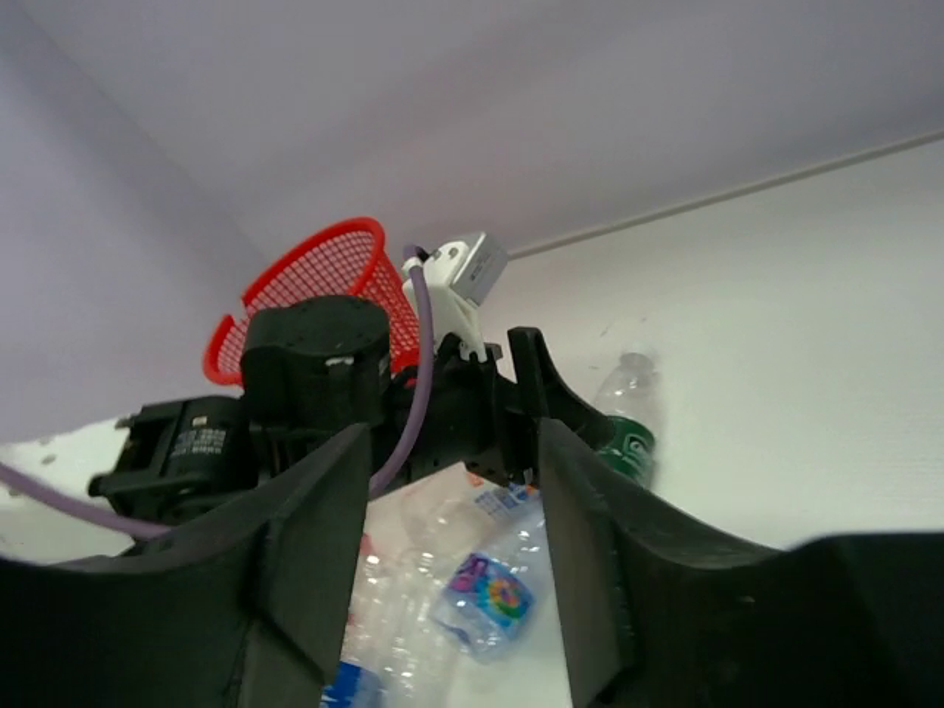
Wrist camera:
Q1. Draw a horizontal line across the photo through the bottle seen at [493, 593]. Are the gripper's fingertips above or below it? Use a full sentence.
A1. In the photo, the gripper's fingertips are above the bottle seen at [493, 593].

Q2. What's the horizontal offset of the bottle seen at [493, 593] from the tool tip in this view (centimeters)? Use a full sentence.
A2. Centering the tool tip on the bottle seen at [493, 593] calls for a sideways translation of 1.9 cm right.

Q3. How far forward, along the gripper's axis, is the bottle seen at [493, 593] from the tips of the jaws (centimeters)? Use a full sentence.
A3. The along-axis distance from the fingertips to the bottle seen at [493, 593] works out to 6.3 cm.

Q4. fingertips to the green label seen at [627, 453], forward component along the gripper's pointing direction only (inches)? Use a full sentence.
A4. Depth-wise, along the approach, the green label seen at [627, 453] lies in front of the fingers by 6.3 in.

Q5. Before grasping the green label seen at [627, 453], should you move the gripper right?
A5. yes

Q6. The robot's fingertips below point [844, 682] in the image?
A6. No.

